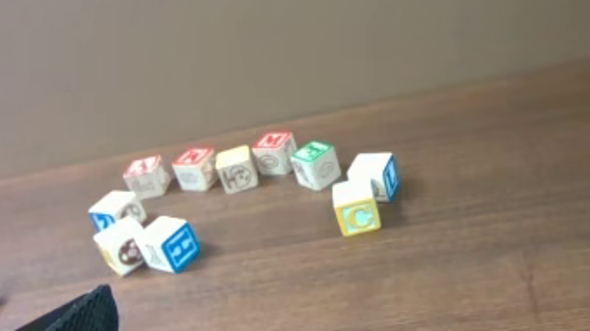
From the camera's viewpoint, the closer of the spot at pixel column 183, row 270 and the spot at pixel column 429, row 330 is the spot at pixel column 429, row 330.
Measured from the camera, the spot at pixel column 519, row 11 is 55.2 cm away.
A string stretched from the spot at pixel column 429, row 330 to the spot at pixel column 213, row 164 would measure 29.8 cm.
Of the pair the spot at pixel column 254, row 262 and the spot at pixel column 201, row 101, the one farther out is the spot at pixel column 201, row 101.
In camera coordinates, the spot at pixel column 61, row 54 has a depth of 65.0 cm.
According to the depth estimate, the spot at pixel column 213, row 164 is 56.7 cm from the camera.
